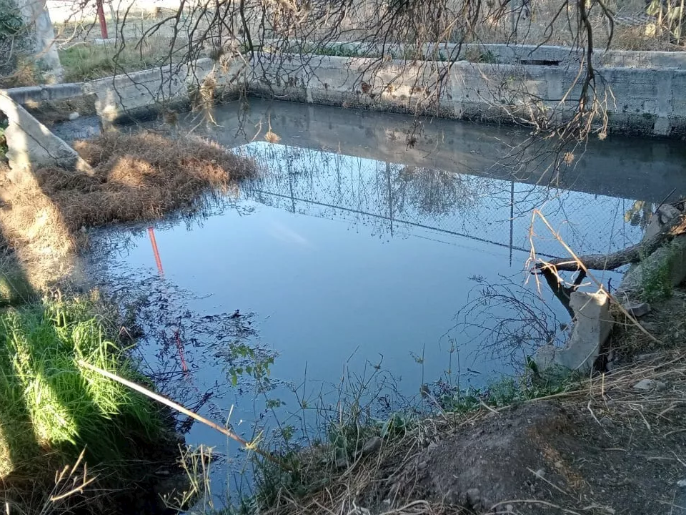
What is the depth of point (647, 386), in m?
3.719
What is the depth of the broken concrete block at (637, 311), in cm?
477.7
